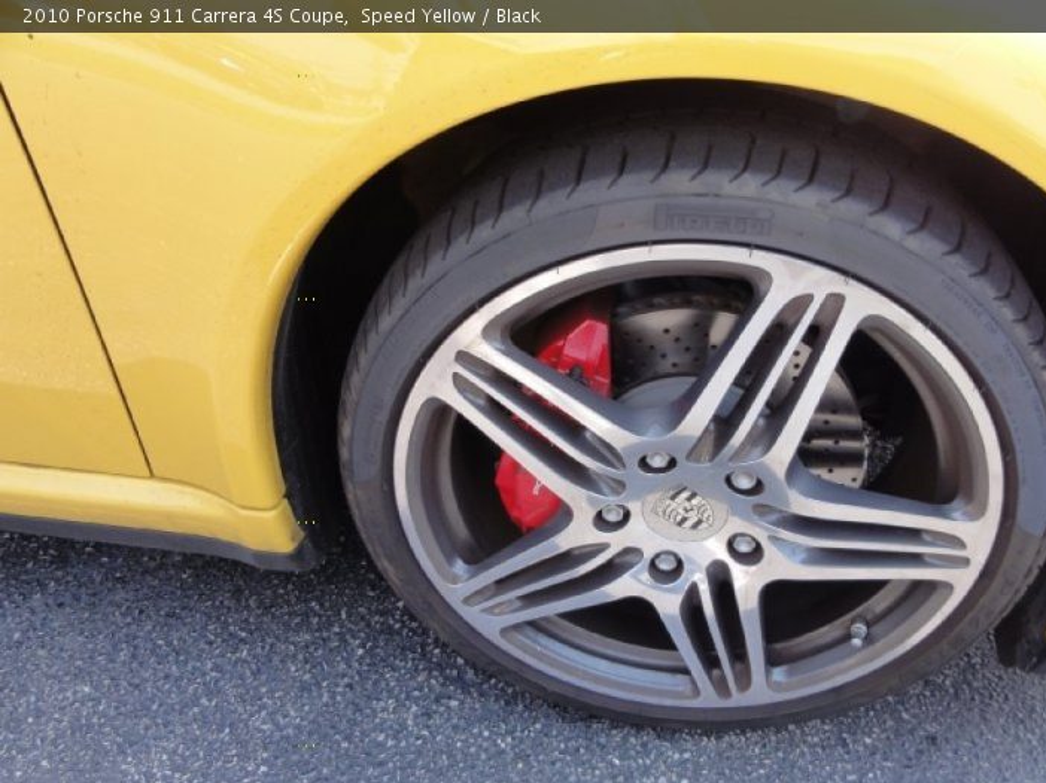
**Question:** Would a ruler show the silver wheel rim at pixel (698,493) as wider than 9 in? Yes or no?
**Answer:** yes

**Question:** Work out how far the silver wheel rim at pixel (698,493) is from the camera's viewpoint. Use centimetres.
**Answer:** 133.1 cm

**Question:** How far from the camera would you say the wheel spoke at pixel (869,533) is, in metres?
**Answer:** 1.362 m

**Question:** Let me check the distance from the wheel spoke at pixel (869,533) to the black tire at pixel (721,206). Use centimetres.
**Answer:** 31.9 cm

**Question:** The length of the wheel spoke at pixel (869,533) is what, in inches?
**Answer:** 6.9 in

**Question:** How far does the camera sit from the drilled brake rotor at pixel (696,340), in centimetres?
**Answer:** 137.6 cm

